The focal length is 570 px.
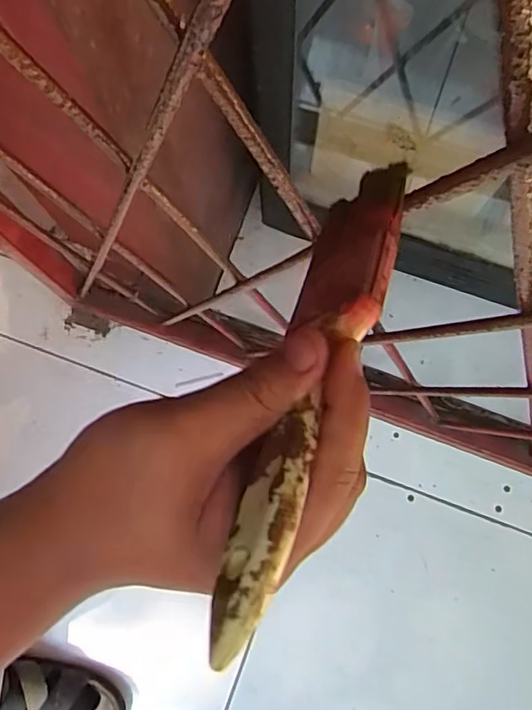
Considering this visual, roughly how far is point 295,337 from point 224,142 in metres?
0.476

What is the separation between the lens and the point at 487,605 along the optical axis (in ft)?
2.396

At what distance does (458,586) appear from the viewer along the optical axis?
2.435ft

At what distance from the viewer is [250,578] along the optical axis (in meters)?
0.154

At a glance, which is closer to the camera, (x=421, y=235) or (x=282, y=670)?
(x=421, y=235)

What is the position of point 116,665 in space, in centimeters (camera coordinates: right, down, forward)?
(-19.6, 40.8, 74.3)

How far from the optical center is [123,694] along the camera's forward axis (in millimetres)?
726

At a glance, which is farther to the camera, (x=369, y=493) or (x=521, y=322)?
(x=369, y=493)

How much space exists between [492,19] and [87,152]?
399 mm

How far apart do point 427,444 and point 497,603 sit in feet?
0.709

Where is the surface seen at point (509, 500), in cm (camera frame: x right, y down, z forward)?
(32.7, 19.4, 75.9)

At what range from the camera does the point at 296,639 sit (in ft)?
2.487

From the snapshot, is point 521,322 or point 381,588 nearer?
point 521,322

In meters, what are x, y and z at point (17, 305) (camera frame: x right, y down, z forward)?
(-0.379, -0.076, 0.863)

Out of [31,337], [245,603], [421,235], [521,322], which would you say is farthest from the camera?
[31,337]

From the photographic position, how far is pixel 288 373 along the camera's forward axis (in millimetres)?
185

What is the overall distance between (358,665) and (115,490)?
69.0 cm

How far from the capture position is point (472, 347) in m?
0.753

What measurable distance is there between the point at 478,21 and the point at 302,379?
1.723 ft

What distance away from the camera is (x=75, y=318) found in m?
0.857

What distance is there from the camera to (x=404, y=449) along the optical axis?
0.789 metres

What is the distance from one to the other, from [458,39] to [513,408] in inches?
17.20

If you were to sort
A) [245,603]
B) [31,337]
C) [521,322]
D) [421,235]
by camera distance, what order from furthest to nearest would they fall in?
1. [31,337]
2. [421,235]
3. [521,322]
4. [245,603]
